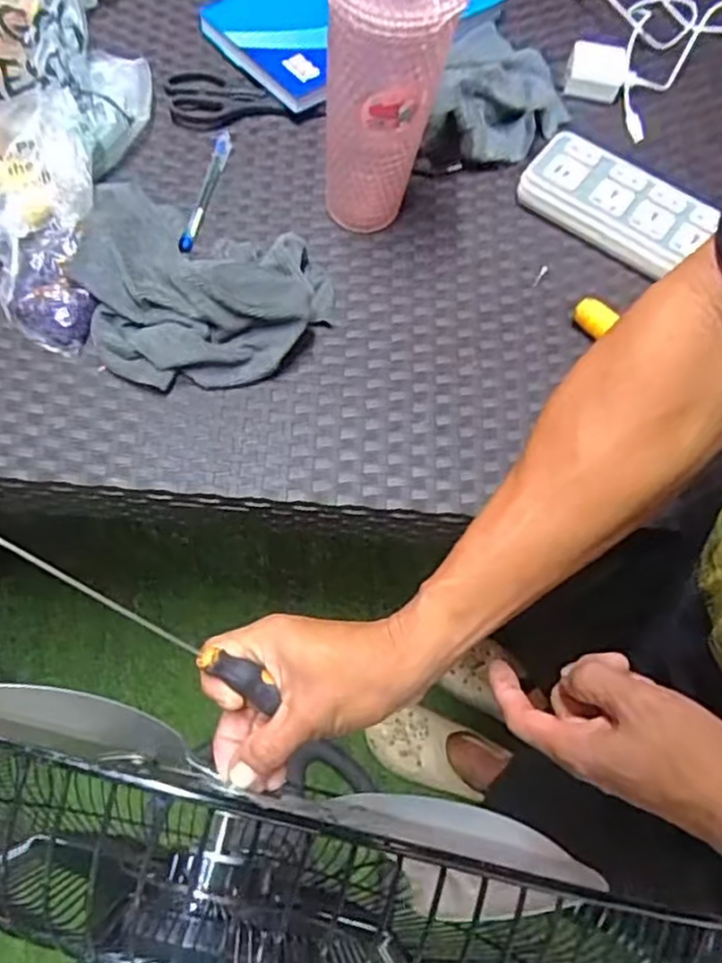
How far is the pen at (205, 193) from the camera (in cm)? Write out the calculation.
Opposite edges: (229, 131), (184, 254)
Real size across the view ~ 12.5 cm
Size in pixels = sqrt((229 - 184)**2 + (254 - 131)**2) = 131 px
Focal length ~ 700 px
Distance from the camera = focal length * real size / size in pixels = 700 * 12.5 / 131 = 66.8 cm
